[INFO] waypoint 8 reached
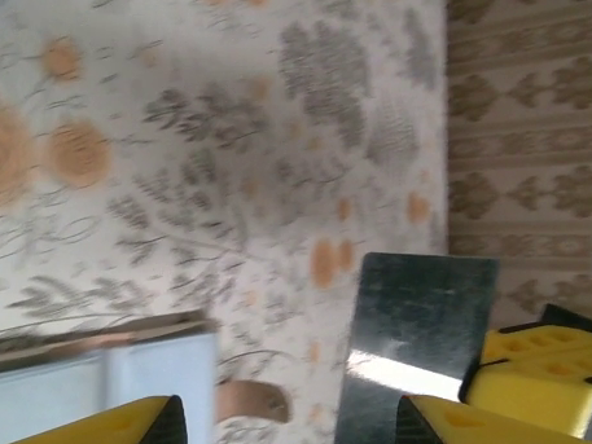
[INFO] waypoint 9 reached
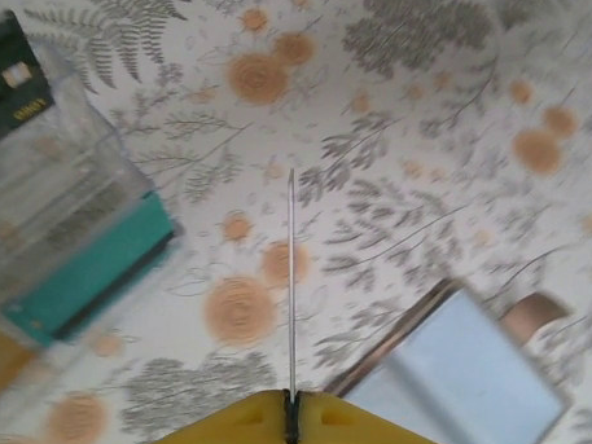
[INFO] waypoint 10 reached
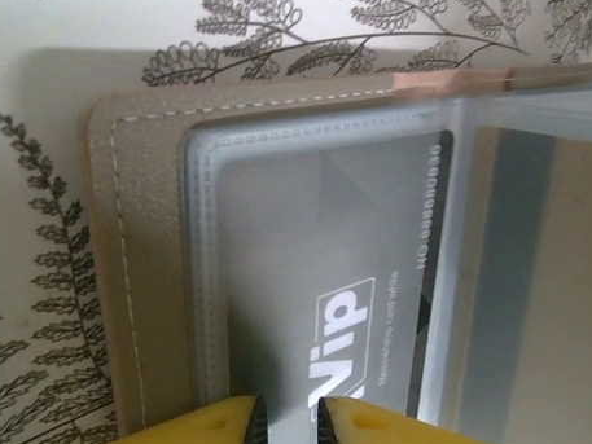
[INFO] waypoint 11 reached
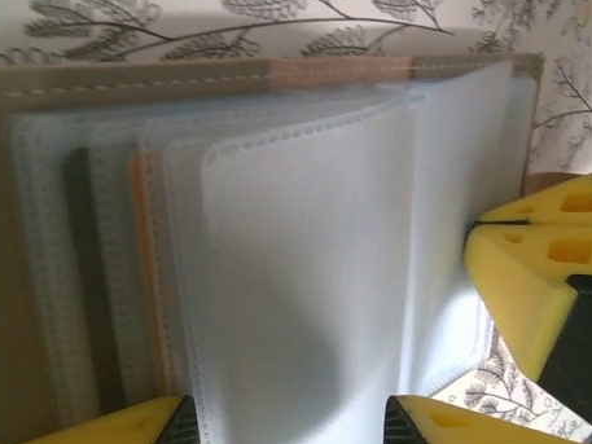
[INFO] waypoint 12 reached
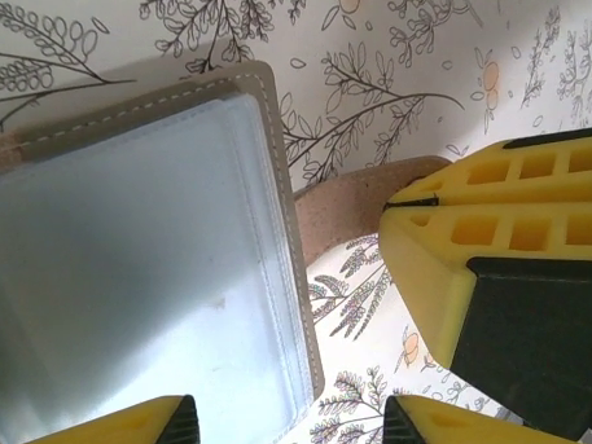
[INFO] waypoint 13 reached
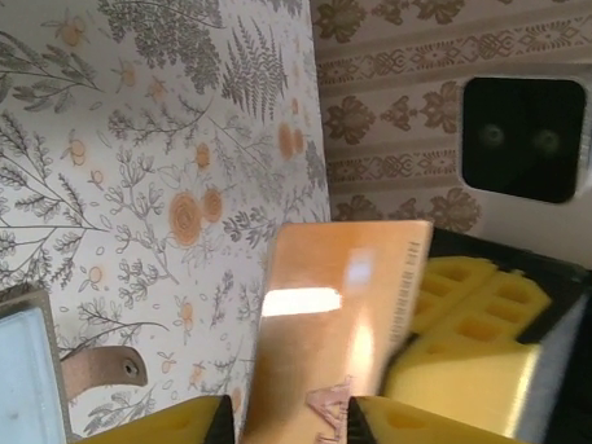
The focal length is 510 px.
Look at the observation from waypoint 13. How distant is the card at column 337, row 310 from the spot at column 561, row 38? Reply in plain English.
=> About 64.6 cm.
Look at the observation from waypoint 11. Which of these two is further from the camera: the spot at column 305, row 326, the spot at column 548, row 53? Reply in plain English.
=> The spot at column 548, row 53 is further away.
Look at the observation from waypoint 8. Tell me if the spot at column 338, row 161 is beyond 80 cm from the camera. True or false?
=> false
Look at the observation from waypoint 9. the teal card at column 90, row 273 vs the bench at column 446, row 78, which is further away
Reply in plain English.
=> Probably the bench.
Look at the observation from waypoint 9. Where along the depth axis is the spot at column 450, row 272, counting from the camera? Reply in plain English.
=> About 33.7 cm from the camera.
